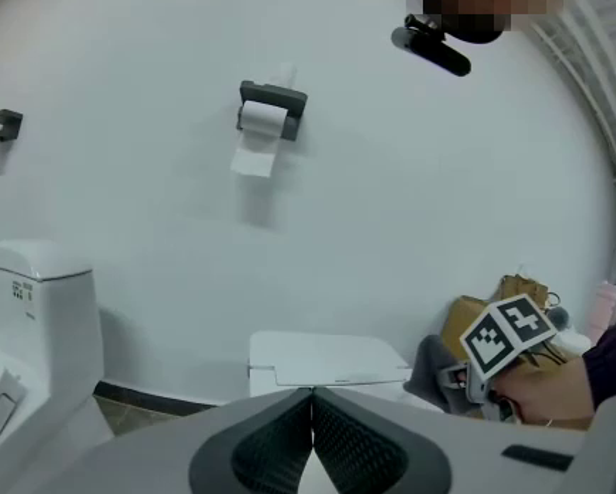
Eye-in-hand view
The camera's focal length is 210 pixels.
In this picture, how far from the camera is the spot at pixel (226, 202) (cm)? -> 59.1cm.
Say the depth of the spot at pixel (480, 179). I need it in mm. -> 707mm.
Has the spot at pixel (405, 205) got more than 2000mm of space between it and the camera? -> No.
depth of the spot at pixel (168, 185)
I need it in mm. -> 559mm.
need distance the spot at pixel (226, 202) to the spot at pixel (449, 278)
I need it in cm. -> 82.0cm.
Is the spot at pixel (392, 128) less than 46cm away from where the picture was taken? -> No.
